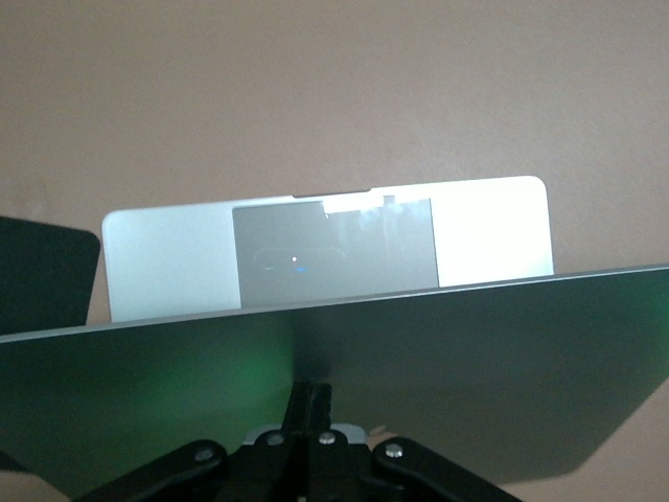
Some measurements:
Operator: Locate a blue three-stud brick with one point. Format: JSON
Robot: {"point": null}
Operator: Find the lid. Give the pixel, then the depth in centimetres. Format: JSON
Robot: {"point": [439, 366], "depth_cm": 17}
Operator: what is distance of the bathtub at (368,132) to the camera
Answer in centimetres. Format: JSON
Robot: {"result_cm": null}
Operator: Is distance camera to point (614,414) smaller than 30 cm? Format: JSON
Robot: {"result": true}
